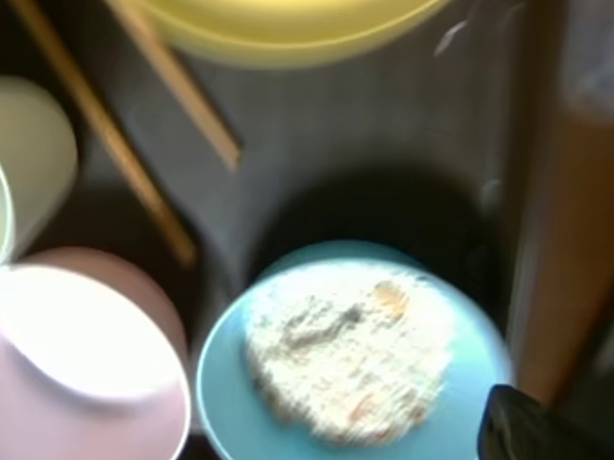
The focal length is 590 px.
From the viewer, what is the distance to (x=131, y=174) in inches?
9.86

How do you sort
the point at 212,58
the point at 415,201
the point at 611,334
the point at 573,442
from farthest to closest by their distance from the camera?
the point at 611,334 → the point at 415,201 → the point at 212,58 → the point at 573,442

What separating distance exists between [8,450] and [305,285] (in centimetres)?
16.4

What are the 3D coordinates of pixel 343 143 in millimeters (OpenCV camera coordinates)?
(14, -36, 250)

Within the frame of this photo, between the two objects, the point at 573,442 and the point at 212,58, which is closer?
the point at 573,442

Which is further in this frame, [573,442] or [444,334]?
[444,334]

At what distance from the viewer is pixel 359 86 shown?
242 millimetres

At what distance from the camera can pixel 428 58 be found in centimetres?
23.8

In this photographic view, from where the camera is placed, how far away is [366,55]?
23.8 cm

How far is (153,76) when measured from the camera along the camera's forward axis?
0.785ft

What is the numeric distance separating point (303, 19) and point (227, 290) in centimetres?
12.4

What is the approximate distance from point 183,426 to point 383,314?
0.101 m

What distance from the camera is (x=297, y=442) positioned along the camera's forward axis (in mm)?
278

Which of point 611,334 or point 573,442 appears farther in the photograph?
point 611,334

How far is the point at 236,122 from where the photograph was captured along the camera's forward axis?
24.6 cm

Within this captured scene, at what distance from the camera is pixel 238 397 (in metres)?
0.263

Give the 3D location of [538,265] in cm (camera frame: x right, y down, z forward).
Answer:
(9.7, 1.5, 26.8)

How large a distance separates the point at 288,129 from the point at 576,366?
168mm

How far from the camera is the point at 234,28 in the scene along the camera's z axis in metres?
0.225

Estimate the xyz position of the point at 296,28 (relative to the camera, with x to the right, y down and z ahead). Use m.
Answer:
(-0.005, -0.078, 0.226)

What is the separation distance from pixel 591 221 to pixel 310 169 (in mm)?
117

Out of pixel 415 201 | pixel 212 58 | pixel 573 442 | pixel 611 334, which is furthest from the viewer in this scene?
pixel 611 334

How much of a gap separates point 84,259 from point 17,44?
0.325 feet
